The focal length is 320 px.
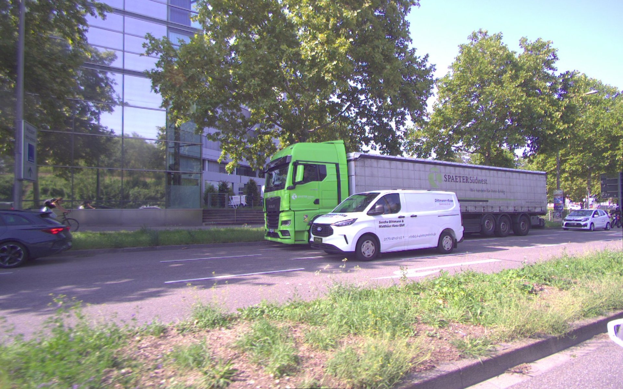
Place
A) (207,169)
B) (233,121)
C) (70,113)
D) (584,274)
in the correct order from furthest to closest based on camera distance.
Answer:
(207,169), (70,113), (233,121), (584,274)

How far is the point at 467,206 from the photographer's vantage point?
599 inches

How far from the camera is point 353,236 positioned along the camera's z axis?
833 centimetres

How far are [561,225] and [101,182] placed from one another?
30.9 m

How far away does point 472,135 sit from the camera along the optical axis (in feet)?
74.0

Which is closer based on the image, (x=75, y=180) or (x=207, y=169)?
(x=75, y=180)

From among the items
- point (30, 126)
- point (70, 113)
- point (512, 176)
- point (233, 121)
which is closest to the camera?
point (30, 126)

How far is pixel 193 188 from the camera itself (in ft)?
73.6

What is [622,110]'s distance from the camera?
27415mm

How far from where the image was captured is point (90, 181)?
1954 cm

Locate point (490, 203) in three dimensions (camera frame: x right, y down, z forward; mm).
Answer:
(8918, 311, 16152)

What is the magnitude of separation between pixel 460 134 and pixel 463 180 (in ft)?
28.9

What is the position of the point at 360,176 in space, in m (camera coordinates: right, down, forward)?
(1.79, -0.75, 12.18)

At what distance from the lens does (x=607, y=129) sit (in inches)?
1125

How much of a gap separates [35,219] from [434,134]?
22.5 meters

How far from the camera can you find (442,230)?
32.6 feet

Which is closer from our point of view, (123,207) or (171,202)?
(123,207)

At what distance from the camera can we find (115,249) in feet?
35.5

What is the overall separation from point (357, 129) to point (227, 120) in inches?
314

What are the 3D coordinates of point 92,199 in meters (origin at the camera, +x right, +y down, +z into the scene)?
(-13.56, 0.13, 19.60)

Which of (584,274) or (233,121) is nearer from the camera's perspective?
(584,274)

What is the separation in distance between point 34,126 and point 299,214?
1007 cm

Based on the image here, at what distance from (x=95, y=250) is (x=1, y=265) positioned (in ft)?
8.90
